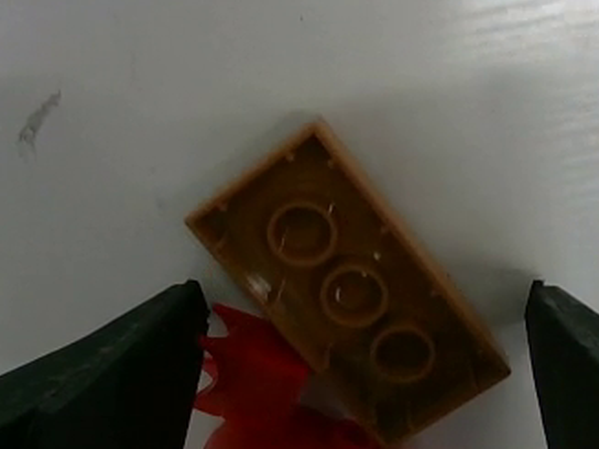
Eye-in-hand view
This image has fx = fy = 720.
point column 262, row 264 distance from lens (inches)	6
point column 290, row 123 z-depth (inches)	6
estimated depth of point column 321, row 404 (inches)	6
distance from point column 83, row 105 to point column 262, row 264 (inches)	2
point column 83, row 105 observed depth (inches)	6
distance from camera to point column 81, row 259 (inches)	6
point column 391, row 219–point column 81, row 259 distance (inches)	3
